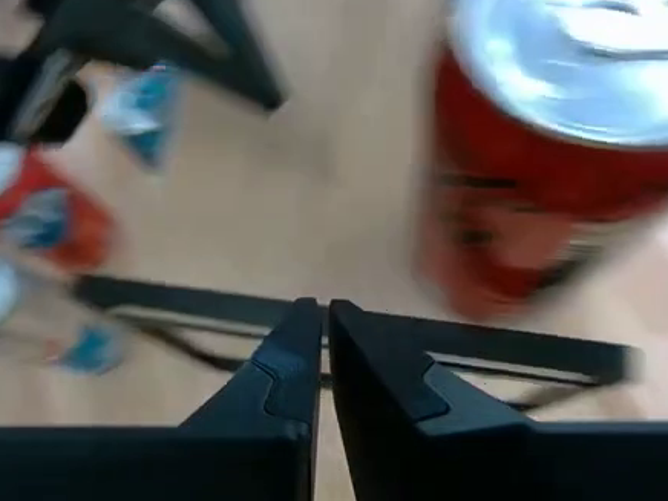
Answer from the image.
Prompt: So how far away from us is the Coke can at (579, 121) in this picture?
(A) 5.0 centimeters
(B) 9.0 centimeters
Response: B

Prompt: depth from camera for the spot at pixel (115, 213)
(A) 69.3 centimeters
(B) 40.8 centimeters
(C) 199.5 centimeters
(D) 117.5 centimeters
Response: B

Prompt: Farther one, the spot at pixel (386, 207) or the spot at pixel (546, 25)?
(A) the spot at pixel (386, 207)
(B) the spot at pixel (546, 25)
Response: A

